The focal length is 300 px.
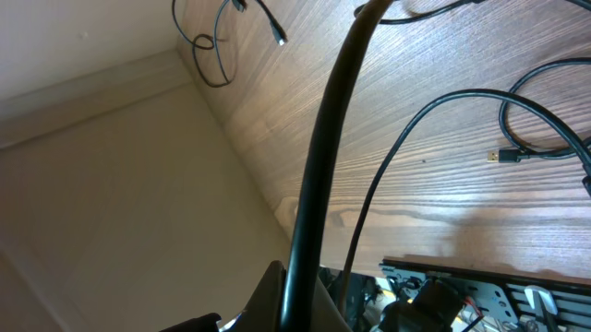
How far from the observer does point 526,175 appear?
0.34m

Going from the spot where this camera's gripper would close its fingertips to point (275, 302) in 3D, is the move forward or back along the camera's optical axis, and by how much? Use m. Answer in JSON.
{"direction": "back", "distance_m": 0.029}

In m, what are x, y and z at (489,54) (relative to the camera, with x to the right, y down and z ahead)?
(0.208, -0.117, 0.312)

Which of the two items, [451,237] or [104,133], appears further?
[104,133]

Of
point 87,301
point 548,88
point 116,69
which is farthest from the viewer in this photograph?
point 116,69

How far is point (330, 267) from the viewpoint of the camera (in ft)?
2.81

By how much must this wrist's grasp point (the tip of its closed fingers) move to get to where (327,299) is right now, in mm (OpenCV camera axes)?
(8, -4, -27)

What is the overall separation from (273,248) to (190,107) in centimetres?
51.0

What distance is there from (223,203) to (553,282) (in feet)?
2.49

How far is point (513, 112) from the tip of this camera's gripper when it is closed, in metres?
0.34

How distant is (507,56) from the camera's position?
30.2 centimetres

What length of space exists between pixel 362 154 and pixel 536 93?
26.6 cm

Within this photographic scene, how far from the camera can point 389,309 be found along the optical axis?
466 millimetres

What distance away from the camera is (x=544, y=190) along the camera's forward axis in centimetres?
33.8

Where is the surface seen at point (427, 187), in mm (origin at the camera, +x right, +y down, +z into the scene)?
(207, 34, 459)

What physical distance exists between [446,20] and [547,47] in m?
0.10

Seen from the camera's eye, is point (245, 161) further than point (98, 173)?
Yes

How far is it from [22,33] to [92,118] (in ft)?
0.87

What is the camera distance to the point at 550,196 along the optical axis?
0.34m

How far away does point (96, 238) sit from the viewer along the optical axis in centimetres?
75.9

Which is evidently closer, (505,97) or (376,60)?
(505,97)

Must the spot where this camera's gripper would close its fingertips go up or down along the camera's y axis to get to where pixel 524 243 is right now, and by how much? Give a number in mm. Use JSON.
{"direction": "down", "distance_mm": 68}

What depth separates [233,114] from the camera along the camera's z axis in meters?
0.83

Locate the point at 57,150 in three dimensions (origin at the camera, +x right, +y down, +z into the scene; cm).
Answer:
(-59.0, -3.7, 74.5)

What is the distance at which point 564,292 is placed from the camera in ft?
1.19

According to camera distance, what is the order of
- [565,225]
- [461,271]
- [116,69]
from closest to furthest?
[565,225] < [461,271] < [116,69]

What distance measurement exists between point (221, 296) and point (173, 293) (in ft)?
0.44
